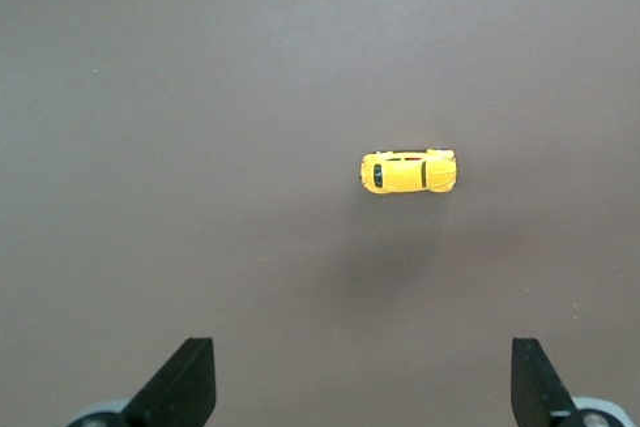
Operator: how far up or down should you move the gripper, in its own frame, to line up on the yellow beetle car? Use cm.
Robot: up by 1.3
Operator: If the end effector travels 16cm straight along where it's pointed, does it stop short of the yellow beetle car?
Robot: yes
